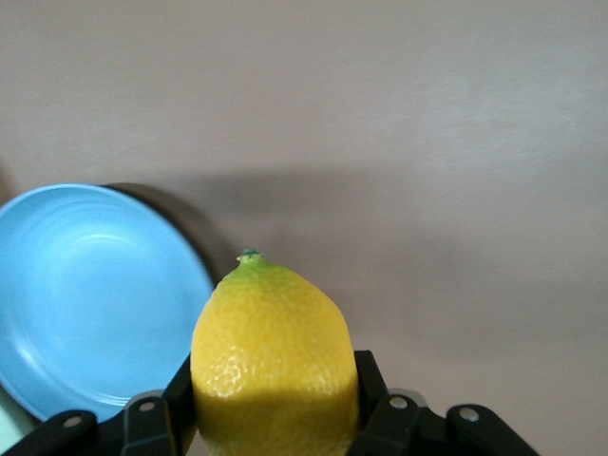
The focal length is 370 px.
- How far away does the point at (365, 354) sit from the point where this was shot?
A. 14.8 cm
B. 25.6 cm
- A
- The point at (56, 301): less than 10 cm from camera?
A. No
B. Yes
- A
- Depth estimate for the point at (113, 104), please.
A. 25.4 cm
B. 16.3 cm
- A
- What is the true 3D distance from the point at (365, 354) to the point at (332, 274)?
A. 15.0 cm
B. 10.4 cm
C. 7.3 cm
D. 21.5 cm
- B
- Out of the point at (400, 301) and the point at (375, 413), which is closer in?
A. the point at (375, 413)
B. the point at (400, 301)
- A
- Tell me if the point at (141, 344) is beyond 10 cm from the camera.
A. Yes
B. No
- A
